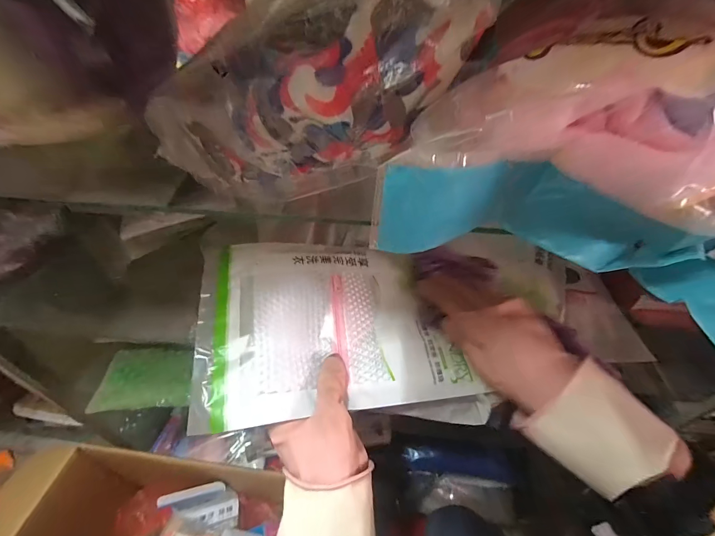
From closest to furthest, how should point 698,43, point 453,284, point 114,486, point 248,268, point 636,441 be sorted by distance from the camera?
point 698,43, point 636,441, point 248,268, point 453,284, point 114,486

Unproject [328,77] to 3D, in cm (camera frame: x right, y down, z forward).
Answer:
(-1.4, -9.0, 15.1)

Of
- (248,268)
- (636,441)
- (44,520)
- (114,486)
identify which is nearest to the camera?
(636,441)

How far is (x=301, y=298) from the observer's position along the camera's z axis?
0.313 metres

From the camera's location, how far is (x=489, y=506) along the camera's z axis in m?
0.559

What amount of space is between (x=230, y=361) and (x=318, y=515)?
0.425ft

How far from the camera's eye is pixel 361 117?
16.2cm

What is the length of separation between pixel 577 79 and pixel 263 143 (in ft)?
0.518

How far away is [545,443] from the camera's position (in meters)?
0.257

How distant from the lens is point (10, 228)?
401 mm

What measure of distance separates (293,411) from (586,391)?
0.232 meters

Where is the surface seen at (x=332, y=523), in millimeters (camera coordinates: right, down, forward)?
(-18, 181, 226)

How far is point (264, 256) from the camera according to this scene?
1.089 ft

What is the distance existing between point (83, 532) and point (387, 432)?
52.7cm

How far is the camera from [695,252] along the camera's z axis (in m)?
0.149

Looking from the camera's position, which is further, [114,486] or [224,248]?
[114,486]

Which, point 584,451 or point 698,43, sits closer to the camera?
point 698,43

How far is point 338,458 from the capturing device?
235 millimetres

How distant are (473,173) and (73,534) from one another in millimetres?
783

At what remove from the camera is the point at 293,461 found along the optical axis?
237 millimetres

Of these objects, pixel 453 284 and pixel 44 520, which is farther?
pixel 44 520

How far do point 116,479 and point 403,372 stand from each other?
0.630m

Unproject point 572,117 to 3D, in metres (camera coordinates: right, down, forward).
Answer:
(0.082, -0.058, 0.122)
